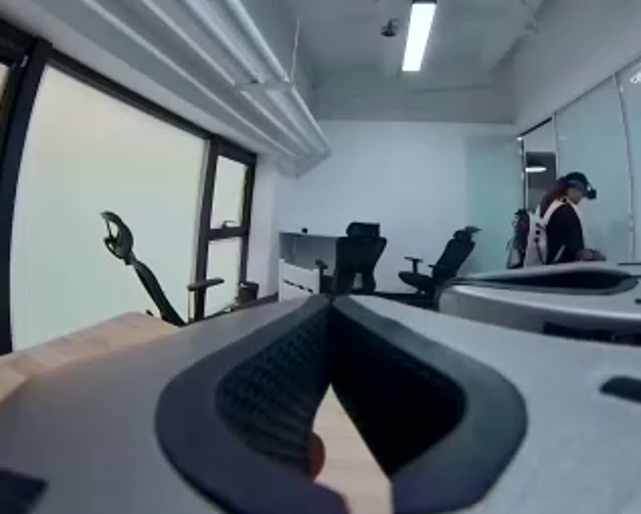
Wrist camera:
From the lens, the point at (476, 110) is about 376.0 centimeters away.
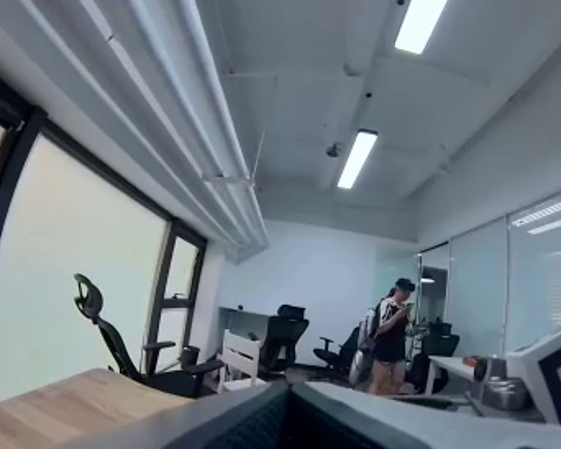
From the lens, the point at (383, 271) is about 413.3 centimeters away.
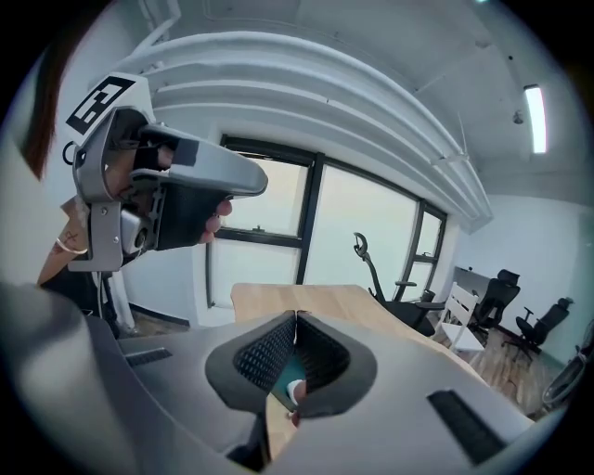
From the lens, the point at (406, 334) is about 42.5 centimeters away.
